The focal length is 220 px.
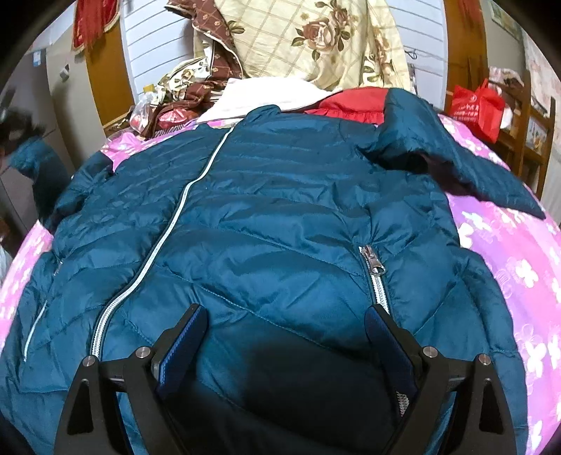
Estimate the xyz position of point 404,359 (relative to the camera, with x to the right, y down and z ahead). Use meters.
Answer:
(0.046, 0.042, 0.065)

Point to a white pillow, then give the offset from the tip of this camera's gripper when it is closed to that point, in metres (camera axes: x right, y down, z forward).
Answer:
[267, 95], offset (-0.048, -0.485, 0.386)

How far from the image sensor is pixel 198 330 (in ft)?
0.313

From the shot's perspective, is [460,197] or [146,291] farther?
[460,197]

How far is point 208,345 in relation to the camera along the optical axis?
0.096 meters

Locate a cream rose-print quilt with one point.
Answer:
[316,39]

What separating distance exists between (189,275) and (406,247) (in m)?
0.147

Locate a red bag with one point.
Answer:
[477, 109]

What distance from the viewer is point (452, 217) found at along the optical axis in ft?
0.505

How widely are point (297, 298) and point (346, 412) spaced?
63 mm

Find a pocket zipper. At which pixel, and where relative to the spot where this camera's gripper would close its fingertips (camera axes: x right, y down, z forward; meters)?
[375,270], offset (0.055, -0.023, -0.006)

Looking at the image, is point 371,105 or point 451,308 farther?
point 371,105

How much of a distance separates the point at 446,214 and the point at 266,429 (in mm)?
206

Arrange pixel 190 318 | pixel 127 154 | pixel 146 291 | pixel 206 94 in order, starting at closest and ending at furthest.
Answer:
pixel 190 318, pixel 146 291, pixel 127 154, pixel 206 94

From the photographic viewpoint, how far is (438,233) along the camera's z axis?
139 millimetres

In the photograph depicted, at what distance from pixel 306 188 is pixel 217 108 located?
557 mm

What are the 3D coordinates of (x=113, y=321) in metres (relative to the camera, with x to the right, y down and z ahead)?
(-0.105, 0.045, 0.098)

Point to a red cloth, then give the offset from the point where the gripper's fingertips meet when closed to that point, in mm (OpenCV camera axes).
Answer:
(354, 102), offset (179, -404, 301)

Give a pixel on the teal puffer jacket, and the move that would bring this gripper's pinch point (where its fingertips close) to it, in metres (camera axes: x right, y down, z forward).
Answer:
(267,224), offset (-0.012, -0.053, 0.020)

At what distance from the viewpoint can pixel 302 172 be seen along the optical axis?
21.5cm

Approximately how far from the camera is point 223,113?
20.34 inches

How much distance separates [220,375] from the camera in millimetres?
85

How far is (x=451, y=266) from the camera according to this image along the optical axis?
121mm
